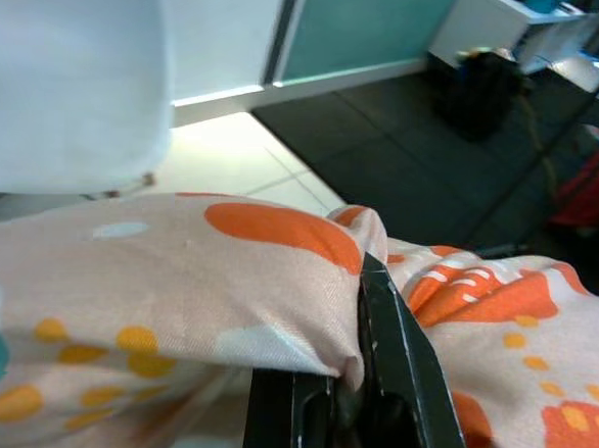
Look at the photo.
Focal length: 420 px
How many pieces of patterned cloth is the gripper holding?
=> The gripper is holding one piece of patterned cloth.
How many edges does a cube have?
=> Twelve edges
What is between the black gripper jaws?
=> Part of the patterned cloth
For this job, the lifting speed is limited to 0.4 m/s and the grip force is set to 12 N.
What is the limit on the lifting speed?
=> The lifting speed is limited to 0.4 m/s.
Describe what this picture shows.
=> A black gripper is pinching a pale cloth with orange and yellow patterns, with a white and dark tiled floor behind it.
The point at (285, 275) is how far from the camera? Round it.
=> approximately 0.07 meters
